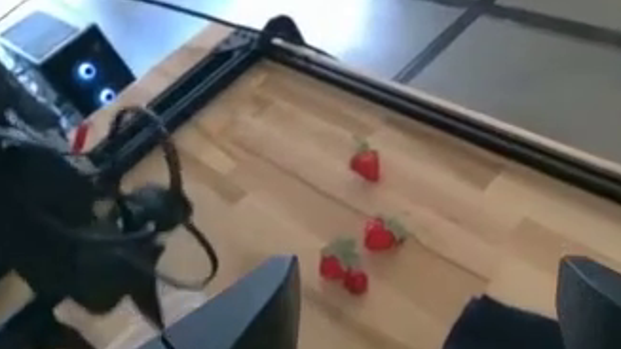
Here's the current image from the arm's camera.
1. The spot at (492, 289): more than 30 cm from the lens or not? (yes/no)
Yes
2. Pick the farther one: the spot at (585, 171) or the spot at (46, 2).
spot at (46, 2)
3. Report the depth value at the spot at (48, 258). [centimeters]
41.6
4. In this picture, how far from the camera is the spot at (407, 74) in centimeters?
222.2
